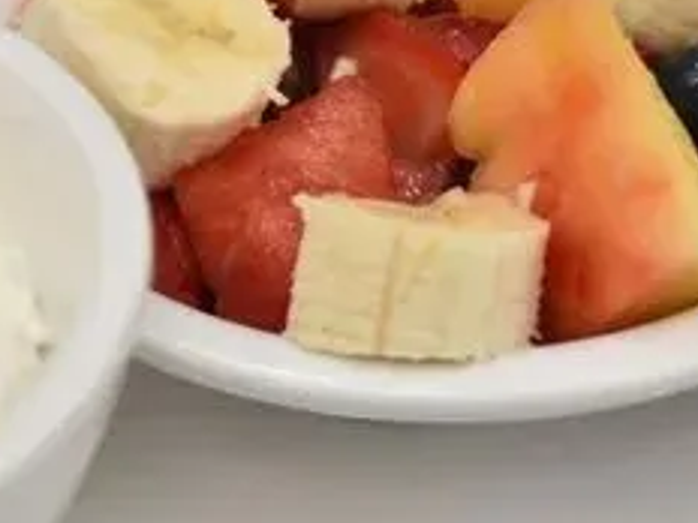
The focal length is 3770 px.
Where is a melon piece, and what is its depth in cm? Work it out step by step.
Position in the image: (597, 166)
Edges: (518, 16), (672, 314)
Size in the image = √((672 - 518)² + (314 - 16)²) = 335 px
Actual size ≈ 4.1 cm
Depth = focal length · actual size / size in the image = 3770 · 4.1 / 335 = 46.1 cm
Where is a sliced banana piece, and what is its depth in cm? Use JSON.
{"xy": [160, 46], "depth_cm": 48.2}
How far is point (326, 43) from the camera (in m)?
0.501
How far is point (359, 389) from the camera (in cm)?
44.8
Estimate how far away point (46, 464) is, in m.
0.401
